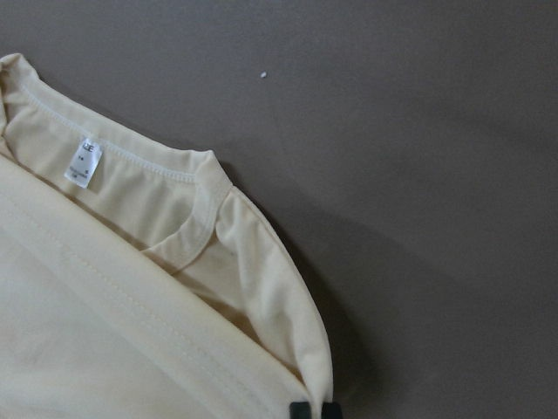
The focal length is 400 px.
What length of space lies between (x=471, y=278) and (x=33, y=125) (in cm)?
25.0

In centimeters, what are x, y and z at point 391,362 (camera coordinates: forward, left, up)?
(17.9, -4.9, -6.9)

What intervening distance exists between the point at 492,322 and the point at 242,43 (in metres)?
0.166

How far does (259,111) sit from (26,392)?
0.218 metres

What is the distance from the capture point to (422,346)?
174mm

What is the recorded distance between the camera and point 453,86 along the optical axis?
0.163 metres

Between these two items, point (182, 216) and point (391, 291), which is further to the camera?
point (182, 216)

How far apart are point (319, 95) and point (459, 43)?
6.0cm

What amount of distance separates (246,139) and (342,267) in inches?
3.00

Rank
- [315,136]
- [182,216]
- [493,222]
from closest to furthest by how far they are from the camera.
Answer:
1. [493,222]
2. [315,136]
3. [182,216]

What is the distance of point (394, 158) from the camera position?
0.566ft

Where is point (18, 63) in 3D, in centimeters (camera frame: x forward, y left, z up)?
(24.3, 15.8, 8.8)

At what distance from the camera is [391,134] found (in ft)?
0.566

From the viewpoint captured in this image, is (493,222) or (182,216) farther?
(182,216)

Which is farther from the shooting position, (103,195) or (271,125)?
(103,195)

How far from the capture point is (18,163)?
246 millimetres

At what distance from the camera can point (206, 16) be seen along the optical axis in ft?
0.653

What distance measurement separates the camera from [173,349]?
0.189 metres

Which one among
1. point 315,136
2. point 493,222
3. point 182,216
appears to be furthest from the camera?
point 182,216

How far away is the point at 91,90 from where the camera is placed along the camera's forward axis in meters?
0.227

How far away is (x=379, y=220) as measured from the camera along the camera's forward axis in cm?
17.6

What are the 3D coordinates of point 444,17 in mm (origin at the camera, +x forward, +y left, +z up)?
(163, -66, 77)

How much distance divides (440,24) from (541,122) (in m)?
0.055
